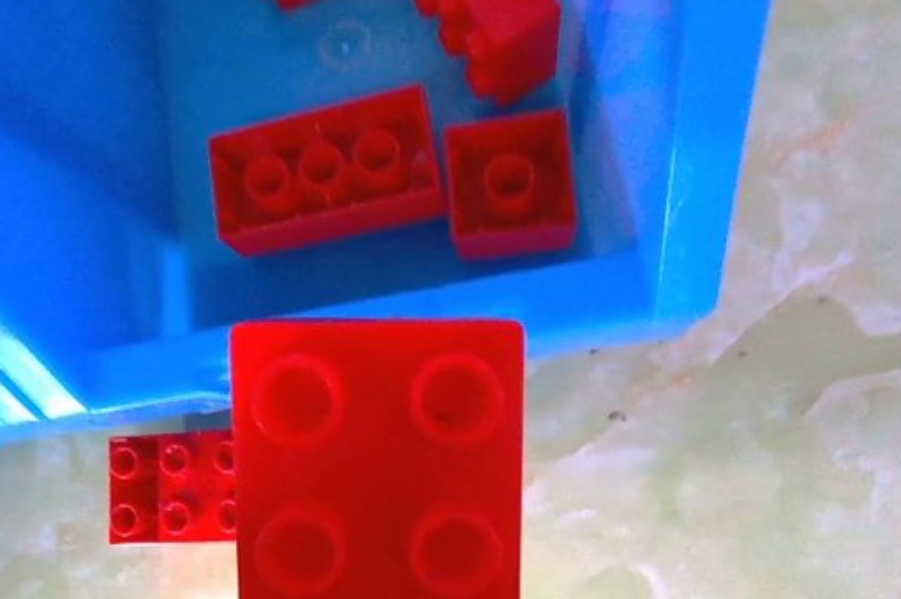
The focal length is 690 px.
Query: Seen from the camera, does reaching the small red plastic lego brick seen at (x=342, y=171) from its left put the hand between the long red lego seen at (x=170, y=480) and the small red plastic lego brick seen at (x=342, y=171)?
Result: yes
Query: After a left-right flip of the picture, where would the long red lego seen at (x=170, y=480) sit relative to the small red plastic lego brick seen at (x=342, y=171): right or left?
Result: right
